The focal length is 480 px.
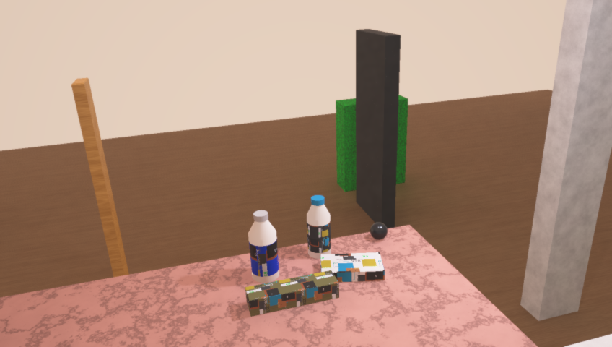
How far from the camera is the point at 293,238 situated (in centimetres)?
296.7

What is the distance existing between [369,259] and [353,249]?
9.5 cm

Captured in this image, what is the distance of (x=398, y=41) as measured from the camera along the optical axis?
2615 millimetres

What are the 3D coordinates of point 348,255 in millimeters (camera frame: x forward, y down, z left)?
(1073, 183, -94)

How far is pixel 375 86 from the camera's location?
9.197 feet

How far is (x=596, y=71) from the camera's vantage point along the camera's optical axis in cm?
177.9

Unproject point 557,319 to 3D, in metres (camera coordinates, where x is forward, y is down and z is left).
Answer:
(2.185, 0.662, -1.145)

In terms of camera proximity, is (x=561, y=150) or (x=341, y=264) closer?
(x=341, y=264)

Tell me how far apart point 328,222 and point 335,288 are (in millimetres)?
178

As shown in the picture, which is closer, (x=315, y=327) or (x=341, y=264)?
(x=315, y=327)

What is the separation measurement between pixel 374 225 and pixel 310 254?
0.175m

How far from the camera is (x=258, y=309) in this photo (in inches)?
36.48

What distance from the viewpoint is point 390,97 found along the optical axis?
2.720 m

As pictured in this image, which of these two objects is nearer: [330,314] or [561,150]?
[330,314]

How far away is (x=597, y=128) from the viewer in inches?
73.87

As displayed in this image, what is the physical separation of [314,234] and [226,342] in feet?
1.065

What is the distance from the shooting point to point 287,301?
3.081ft

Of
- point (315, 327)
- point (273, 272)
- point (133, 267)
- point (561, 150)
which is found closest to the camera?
point (315, 327)

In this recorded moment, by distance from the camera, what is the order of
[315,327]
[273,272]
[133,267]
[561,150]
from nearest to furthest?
[315,327] < [273,272] < [561,150] < [133,267]

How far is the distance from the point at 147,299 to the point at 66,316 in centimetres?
15.4

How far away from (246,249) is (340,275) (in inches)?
75.71

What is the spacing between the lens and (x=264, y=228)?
0.998 meters

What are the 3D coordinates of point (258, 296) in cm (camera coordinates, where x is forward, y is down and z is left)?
(92.5, 23.7, 9.1)
